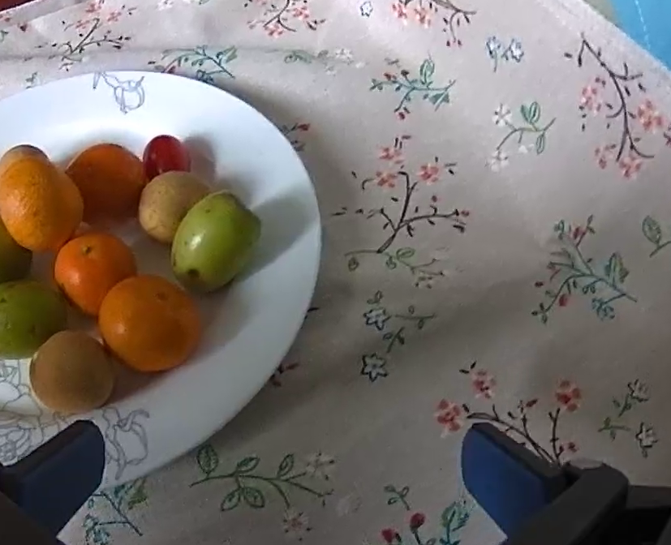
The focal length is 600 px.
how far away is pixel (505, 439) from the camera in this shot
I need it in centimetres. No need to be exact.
The depth is 12 cm.
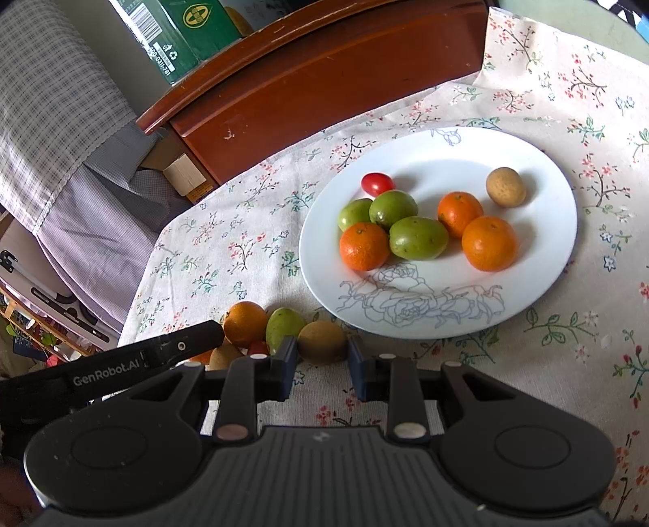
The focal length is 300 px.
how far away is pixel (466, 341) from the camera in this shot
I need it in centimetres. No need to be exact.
The depth is 14 cm.
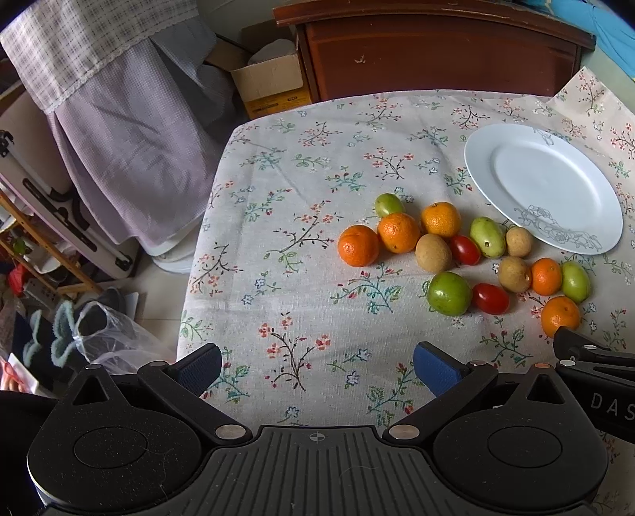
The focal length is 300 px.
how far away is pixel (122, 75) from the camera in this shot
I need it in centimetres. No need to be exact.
The depth is 32 cm.
